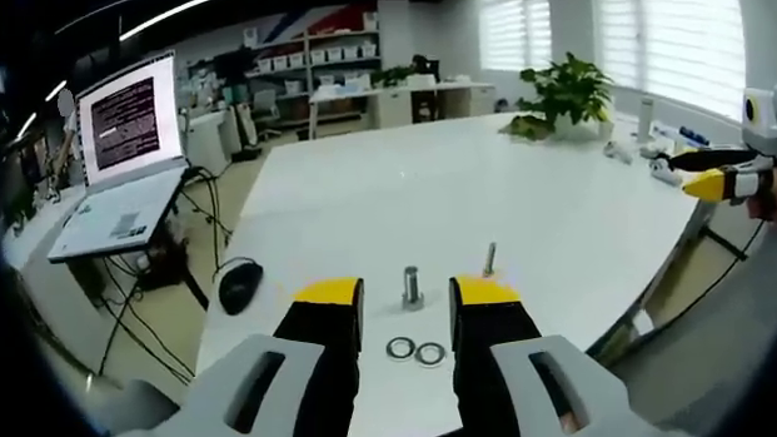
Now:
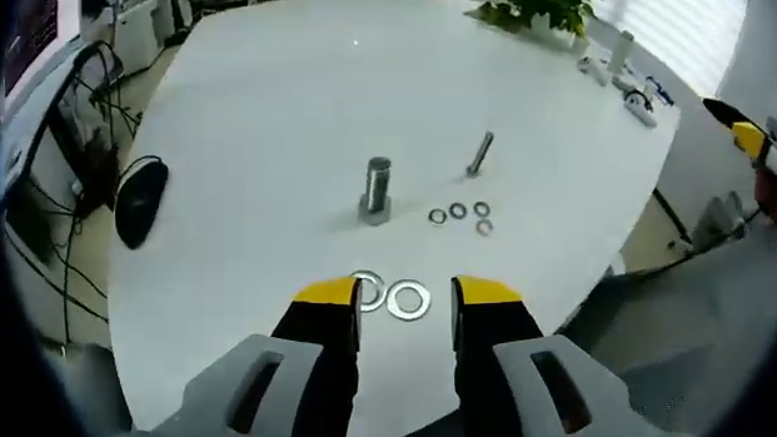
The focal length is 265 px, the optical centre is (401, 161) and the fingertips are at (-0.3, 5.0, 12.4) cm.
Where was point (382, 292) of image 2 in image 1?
[413, 351]
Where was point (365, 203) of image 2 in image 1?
[406, 296]
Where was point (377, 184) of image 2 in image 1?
[411, 283]
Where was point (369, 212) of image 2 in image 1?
[409, 302]
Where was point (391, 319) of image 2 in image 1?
[417, 368]
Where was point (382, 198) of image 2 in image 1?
[415, 292]
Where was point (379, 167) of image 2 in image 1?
[411, 272]
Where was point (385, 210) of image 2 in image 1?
[420, 301]
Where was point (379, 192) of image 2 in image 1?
[413, 288]
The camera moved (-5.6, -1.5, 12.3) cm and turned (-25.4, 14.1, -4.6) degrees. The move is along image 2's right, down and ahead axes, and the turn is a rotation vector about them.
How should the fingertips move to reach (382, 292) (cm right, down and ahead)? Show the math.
Match in image 1: (413, 351)
Lens distortion: too large to triangulate
Depth by eye: about 20.0 cm
Right of the camera: about -1.6 cm
Down from the camera: about 10.9 cm
From the fingertips = (right, down, depth) - fingertips = (-1.6, 10.9, 20.0) - (-0.3, 5.0, 12.4) = (-1.3, 5.9, 7.6) cm
If I closed now, would that point be between the fingertips? no
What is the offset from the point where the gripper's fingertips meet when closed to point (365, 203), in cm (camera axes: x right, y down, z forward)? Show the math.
Match in image 1: (406, 296)
Lens distortion: too large to triangulate
Depth by eye: about 23.5 cm
Right of the camera = (x - centre x) * depth / focal length = (365 - 401) * 23.5 / 265 = -3.2 cm
Down from the camera = (y - centre y) * depth / focal length = (203 - 161) * 23.5 / 265 = 3.7 cm
From the fingertips = (right, down, depth) - fingertips = (-3.2, 3.7, 23.5) - (-0.3, 5.0, 12.4) = (-2.9, -1.3, 11.1) cm
If I closed now, would that point be between the fingertips? no
